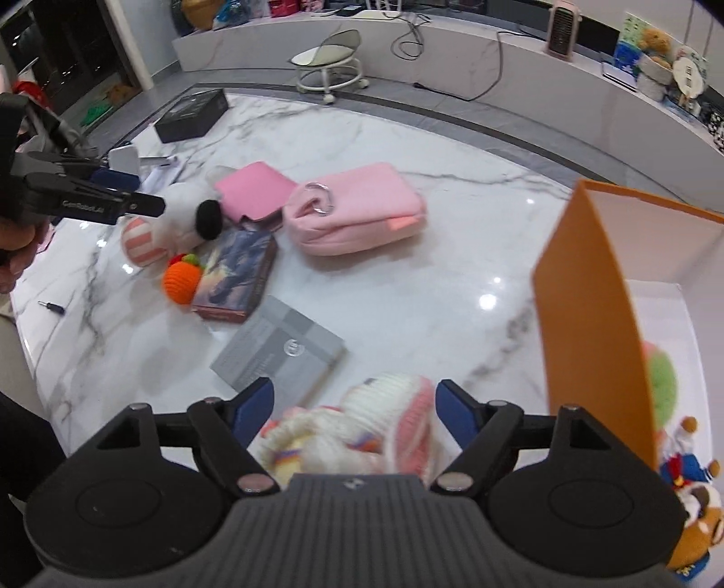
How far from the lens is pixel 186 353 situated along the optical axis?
0.280 meters

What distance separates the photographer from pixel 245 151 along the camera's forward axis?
0.428 metres

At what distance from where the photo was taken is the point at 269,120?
46.5 centimetres

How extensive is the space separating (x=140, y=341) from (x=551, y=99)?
4.626ft

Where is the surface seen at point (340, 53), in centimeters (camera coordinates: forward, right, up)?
(110.8, -6.4, 103.1)

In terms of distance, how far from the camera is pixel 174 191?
0.295 m

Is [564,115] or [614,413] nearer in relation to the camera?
[614,413]

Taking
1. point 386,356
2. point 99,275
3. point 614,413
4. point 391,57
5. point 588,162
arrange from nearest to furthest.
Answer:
point 614,413, point 386,356, point 99,275, point 588,162, point 391,57

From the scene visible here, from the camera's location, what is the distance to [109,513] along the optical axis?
40 mm

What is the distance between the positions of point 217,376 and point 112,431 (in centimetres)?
20.8

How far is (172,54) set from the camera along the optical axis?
1.792 m

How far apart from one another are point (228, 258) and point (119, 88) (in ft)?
9.844

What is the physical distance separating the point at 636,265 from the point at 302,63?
134.5cm

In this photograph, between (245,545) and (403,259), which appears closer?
(245,545)

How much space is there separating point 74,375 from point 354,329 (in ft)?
1.065

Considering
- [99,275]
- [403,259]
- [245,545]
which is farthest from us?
[99,275]

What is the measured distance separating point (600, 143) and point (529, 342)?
1246mm

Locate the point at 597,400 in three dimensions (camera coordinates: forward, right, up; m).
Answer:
(0.158, 0.142, -0.056)

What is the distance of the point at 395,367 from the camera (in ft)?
0.840

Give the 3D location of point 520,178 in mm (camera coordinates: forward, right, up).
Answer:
(346, 192, 148)

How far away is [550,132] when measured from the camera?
3.375 ft

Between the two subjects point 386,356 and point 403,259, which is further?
point 403,259

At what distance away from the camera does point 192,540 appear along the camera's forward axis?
0.040 metres
